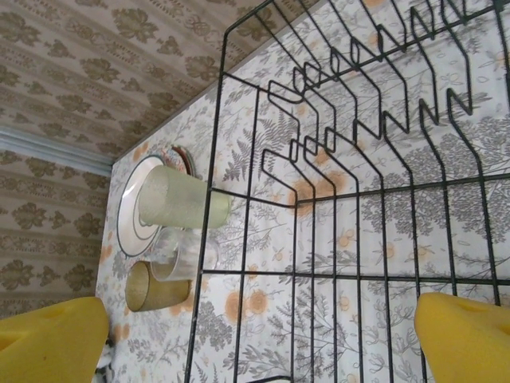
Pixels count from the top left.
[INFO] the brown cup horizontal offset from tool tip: 14.9 cm to the left.
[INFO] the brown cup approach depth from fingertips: 25.6 cm.
